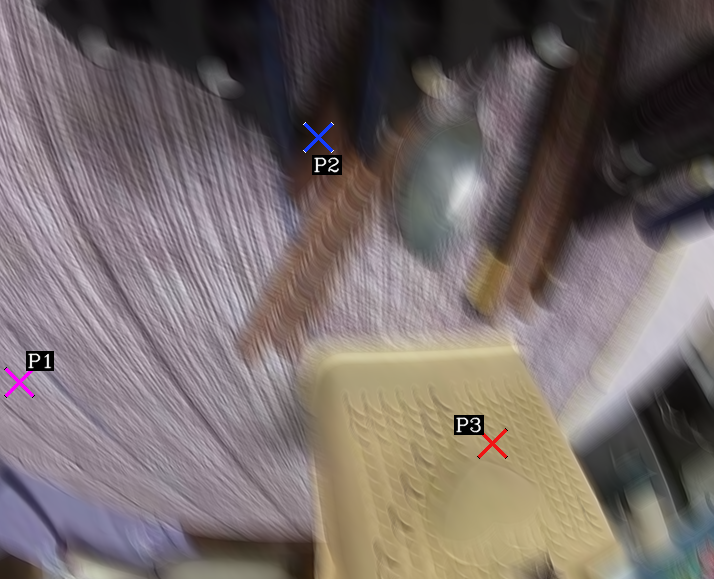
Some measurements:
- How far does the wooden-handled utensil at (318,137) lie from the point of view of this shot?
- roughly 11.7 centimetres
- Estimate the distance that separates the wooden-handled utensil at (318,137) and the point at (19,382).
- roughly 25.0 centimetres
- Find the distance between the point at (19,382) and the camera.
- roughly 18.9 centimetres
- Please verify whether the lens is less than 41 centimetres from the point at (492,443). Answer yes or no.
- yes
